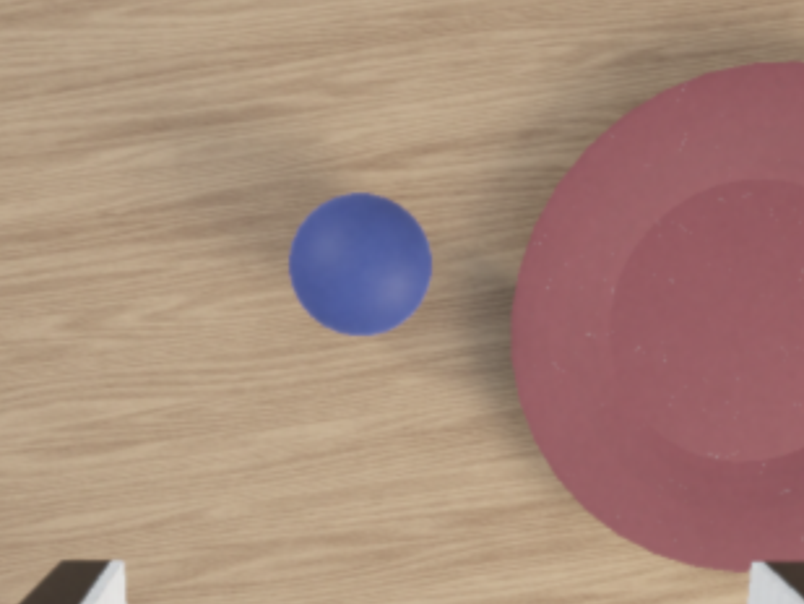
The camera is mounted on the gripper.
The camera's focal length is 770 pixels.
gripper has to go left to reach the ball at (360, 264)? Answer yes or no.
yes
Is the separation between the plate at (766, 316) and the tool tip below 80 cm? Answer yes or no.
yes
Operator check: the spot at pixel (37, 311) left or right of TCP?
left
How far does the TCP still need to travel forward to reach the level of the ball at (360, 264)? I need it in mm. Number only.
229
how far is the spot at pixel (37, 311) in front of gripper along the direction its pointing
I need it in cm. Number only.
29
